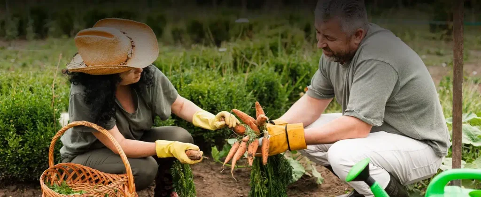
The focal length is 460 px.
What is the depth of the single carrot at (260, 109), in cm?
298.4
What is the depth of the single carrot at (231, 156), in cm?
274.8
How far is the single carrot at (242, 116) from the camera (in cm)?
285.4
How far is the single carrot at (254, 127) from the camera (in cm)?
285.5
